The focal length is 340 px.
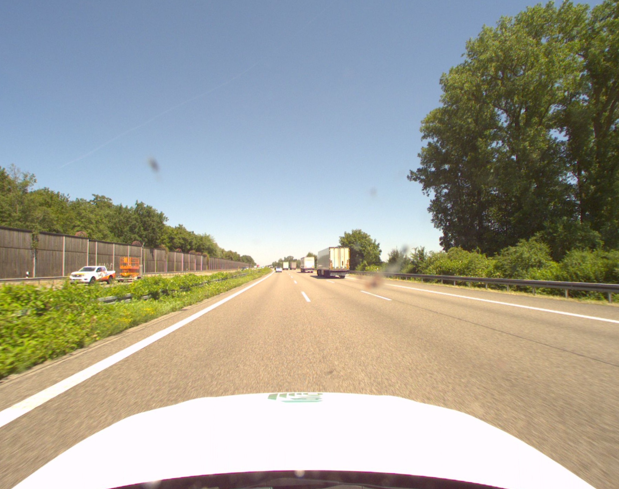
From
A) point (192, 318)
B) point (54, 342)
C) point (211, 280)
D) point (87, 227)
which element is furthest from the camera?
point (87, 227)

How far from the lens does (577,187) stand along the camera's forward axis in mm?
56463

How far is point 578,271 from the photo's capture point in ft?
57.1

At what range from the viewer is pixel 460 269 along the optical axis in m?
27.1

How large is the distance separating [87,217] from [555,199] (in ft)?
220

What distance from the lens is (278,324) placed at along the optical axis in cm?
878

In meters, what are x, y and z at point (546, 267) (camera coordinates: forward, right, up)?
(21.45, 14.34, -1.47)

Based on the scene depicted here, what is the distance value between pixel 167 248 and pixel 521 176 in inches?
2432

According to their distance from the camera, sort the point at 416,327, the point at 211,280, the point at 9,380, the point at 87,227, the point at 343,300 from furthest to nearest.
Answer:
the point at 87,227 → the point at 211,280 → the point at 343,300 → the point at 416,327 → the point at 9,380

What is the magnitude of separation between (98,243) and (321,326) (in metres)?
47.4

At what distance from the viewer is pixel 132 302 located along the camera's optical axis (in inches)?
407

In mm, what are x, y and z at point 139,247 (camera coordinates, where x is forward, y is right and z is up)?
(56241, -29101, -617)

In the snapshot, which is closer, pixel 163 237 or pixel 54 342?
pixel 54 342

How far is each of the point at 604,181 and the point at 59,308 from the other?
57974mm

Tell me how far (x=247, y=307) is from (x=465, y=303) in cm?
845

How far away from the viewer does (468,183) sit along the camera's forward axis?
60.0m

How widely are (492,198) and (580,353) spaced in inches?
2137

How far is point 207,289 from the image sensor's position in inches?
741

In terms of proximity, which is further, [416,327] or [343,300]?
[343,300]

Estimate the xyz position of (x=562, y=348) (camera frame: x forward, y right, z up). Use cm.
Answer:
(613, 442, -183)

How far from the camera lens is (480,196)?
59.8 meters

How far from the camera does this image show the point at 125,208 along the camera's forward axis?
61.6 m

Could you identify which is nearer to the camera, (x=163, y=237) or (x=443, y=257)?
(x=443, y=257)
